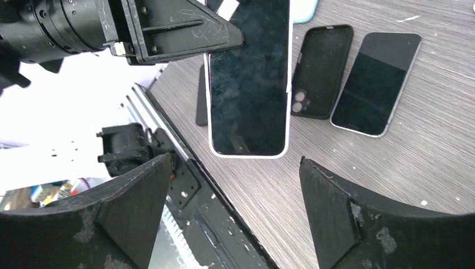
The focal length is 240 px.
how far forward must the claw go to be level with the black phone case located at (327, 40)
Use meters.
0.277 meters.
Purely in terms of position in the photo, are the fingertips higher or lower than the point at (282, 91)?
Lower.
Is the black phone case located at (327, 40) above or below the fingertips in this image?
Above.
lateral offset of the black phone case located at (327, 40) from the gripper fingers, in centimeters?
14.2 centimeters to the right.
